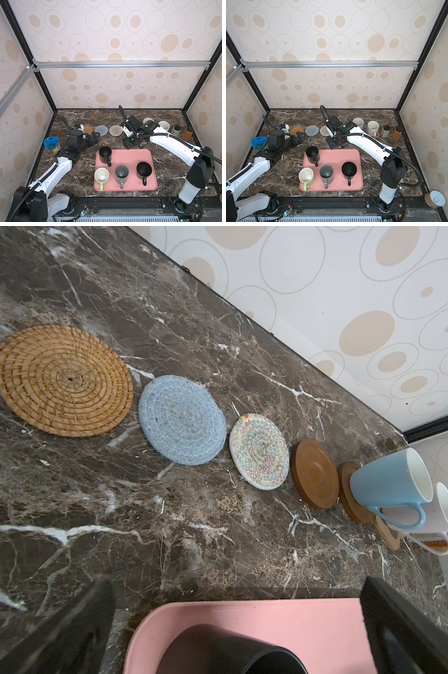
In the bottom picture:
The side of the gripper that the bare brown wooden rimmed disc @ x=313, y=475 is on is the right.
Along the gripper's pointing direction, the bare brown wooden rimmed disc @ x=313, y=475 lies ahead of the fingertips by 28 cm.
